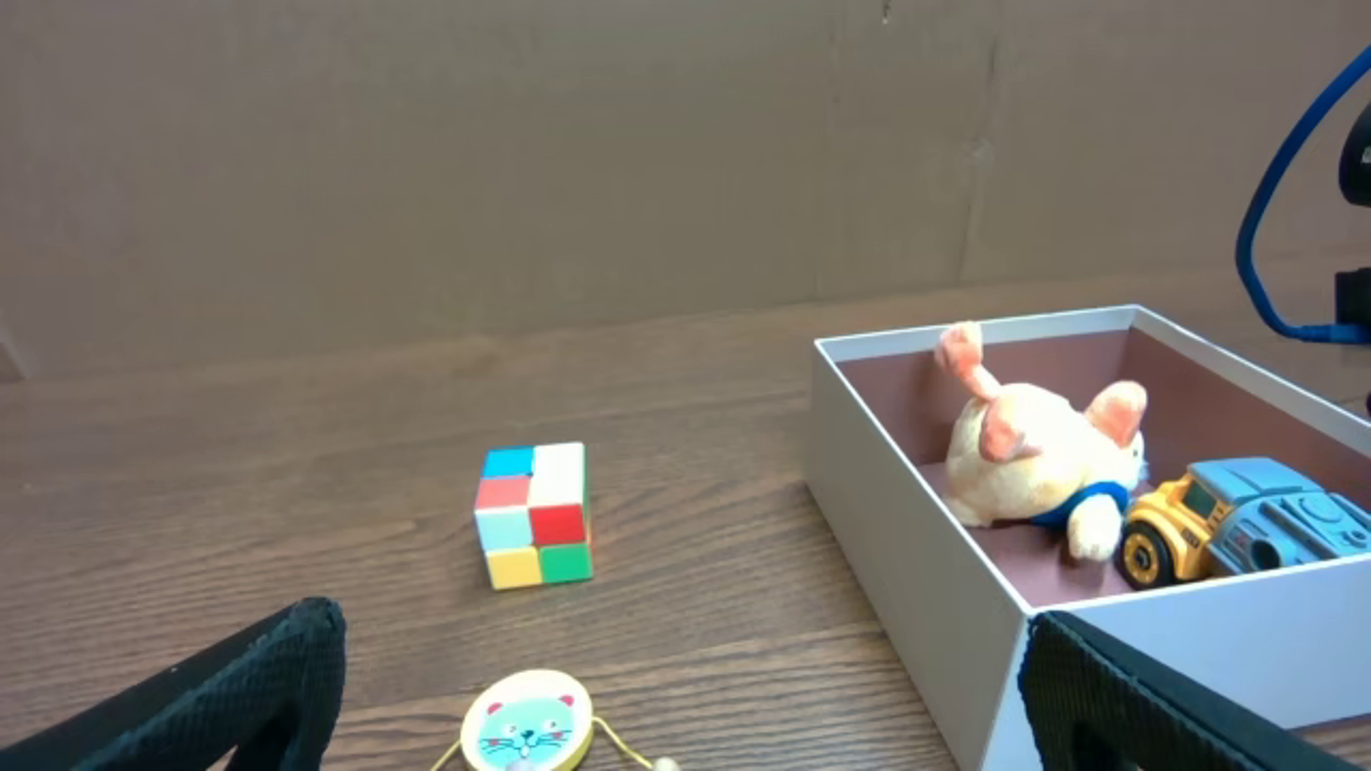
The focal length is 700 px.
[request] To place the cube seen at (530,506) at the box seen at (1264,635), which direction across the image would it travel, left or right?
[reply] right
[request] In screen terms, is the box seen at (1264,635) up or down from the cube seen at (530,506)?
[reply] down
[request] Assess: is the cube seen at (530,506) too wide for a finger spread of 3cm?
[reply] yes
